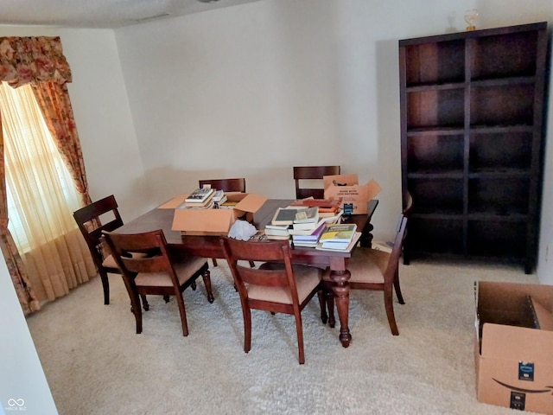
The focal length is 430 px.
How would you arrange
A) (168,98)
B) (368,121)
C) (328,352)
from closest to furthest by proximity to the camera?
1. (328,352)
2. (368,121)
3. (168,98)

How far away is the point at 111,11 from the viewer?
9.74 feet

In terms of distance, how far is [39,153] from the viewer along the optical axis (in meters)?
3.29

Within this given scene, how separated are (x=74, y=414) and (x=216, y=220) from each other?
4.08ft

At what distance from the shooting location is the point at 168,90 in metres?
4.12

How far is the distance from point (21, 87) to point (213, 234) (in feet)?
6.29

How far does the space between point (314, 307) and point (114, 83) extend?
2.92 meters

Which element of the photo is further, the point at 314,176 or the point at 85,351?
the point at 314,176

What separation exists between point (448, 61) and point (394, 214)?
1280 millimetres

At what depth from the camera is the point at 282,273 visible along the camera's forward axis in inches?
85.4

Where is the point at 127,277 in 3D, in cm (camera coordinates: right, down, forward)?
(-93, 44, 266)

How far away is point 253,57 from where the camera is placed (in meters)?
3.70

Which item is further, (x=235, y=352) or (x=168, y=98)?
(x=168, y=98)

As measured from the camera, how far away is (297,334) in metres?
2.29

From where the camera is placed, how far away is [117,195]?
13.6 feet

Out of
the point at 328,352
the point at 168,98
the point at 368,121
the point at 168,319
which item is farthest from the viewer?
the point at 168,98

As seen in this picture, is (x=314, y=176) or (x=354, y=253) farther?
(x=314, y=176)

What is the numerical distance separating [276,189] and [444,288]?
175 centimetres

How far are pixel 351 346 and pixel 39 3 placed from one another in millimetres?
2583

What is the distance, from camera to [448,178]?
321 centimetres

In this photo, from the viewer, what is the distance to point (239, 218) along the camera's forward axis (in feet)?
8.75

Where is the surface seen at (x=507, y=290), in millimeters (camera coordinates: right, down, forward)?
(1190, 429, 2189)

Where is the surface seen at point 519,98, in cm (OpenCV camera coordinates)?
(168, -75, 294)
